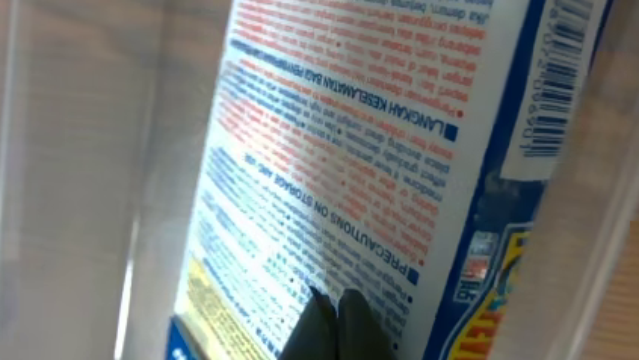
Prompt: How far away does point (314, 345) sit from the point where this was shot? Reply in plain English.
Response: That's 0.076m.

Prompt: Estimate the camera's range to point (568, 297). Reply in plain English.
Response: Maybe 0.178m.

Prompt: Under 0.34m from the camera, point (65, 223)? Write 1 for yes and 0 for no.
Response: 1

Prompt: What distance separates point (55, 276) from the camera? Reply in plain English.
Response: About 0.211m.

Prompt: distance camera point (195, 15)
Reply in plain English.
Response: About 0.173m.

Prompt: What's the depth to point (133, 162)? Reply in plain English.
Response: The camera is 0.192m from point (133, 162).

